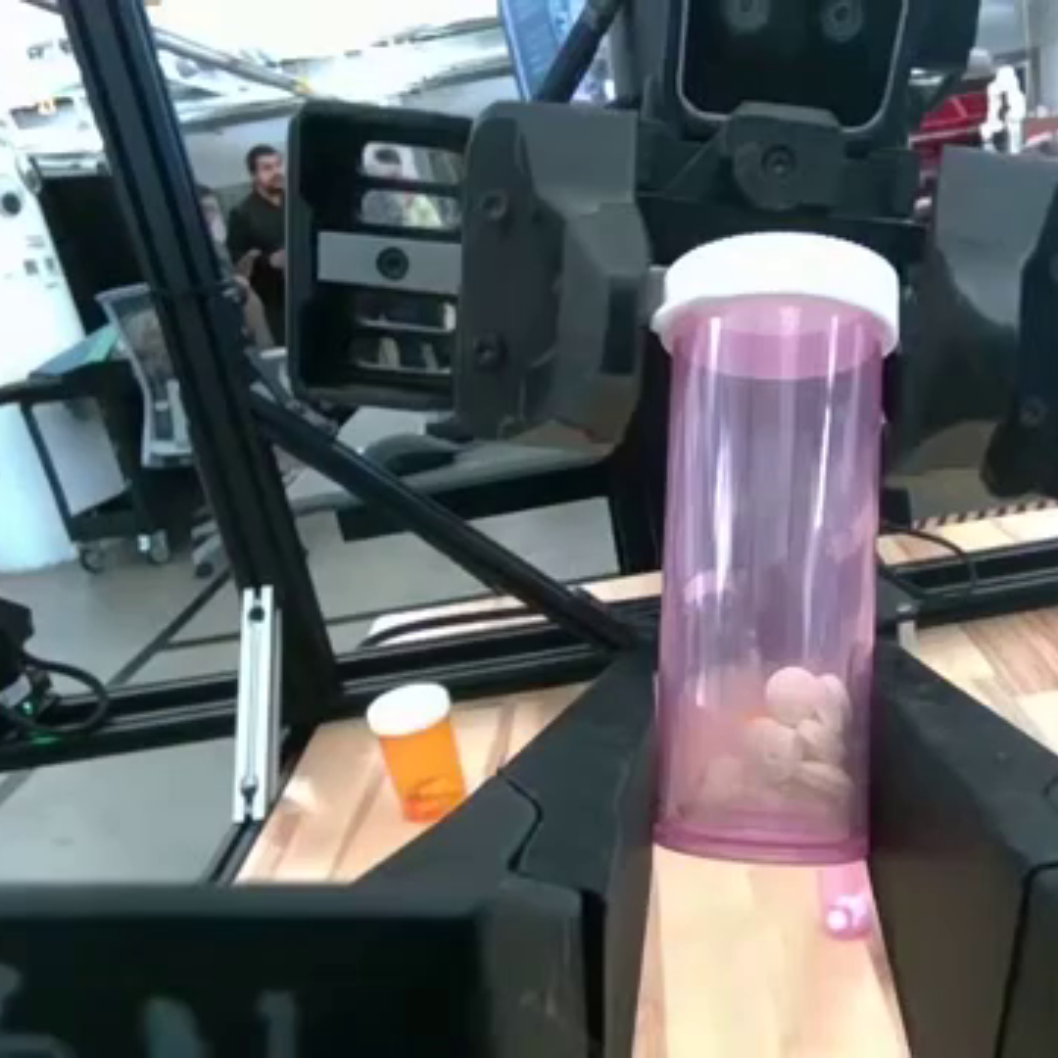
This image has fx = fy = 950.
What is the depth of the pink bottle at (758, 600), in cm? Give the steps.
Physical size ≈ 6.9 cm
Edges: (743, 860), (780, 232)
Apparent size = √((780 - 743)² + (860 - 232)²) = 629 px
Depth = focal length · physical size / apparent size = 950 · 6.9 / 629 = 10.4 cm
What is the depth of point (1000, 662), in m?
0.601
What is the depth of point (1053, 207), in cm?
15.8
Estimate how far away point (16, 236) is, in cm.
374.0
